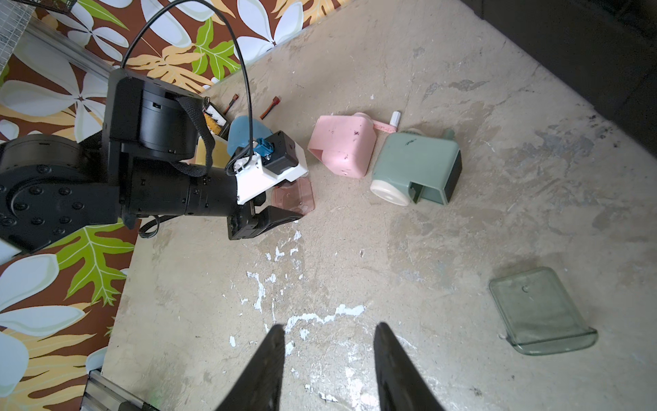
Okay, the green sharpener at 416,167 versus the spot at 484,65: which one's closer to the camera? The green sharpener at 416,167 is closest.
